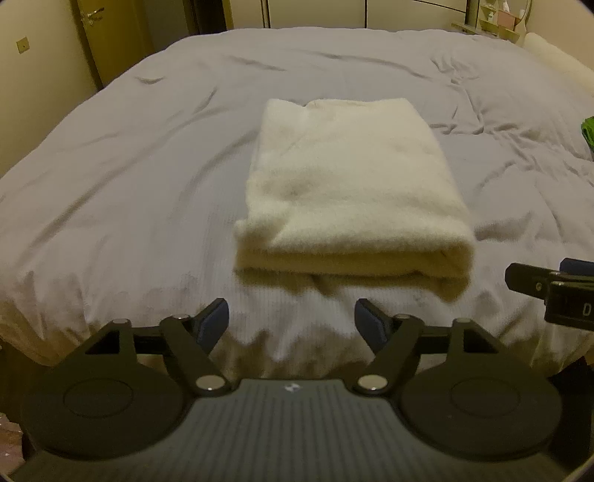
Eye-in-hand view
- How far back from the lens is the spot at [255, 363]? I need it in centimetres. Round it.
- 22 centimetres.
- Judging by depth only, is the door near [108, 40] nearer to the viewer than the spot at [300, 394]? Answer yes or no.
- No.
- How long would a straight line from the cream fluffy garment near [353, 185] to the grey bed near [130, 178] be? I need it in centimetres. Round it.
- 32 centimetres.
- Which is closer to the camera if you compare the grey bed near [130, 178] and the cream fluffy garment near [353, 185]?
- The cream fluffy garment.
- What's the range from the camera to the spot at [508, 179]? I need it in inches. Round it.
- 13 inches.
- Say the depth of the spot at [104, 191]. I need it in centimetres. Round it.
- 33 centimetres.
